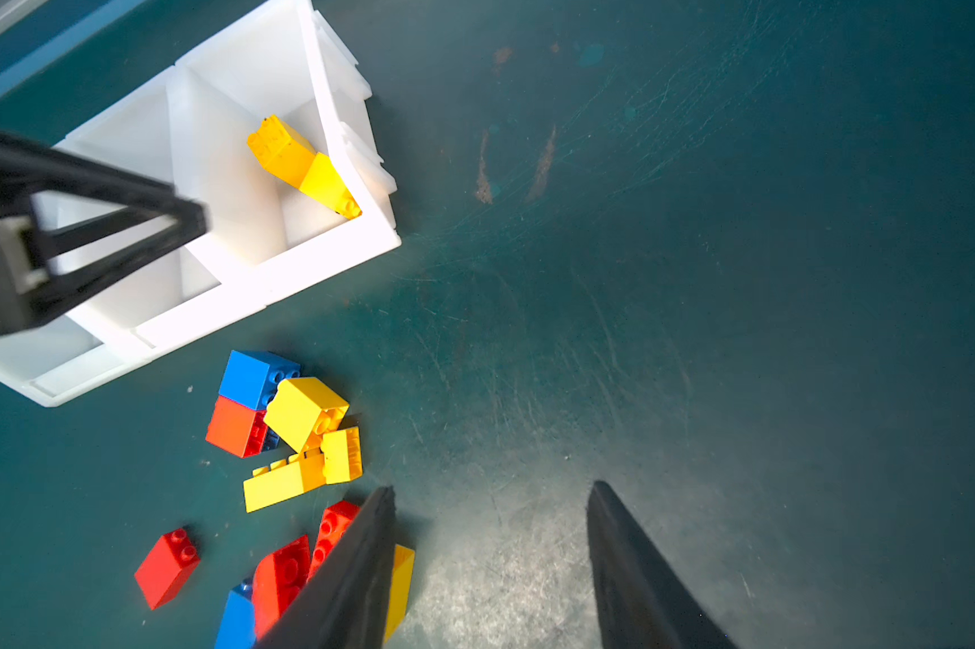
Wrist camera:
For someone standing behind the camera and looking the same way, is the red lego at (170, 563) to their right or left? Left.
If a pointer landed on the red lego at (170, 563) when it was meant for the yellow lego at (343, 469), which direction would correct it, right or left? Right.
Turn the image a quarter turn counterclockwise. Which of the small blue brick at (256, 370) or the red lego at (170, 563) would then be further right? The red lego.
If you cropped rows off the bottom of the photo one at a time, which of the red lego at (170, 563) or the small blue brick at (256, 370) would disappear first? The red lego.
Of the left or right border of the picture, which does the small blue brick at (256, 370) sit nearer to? Left.
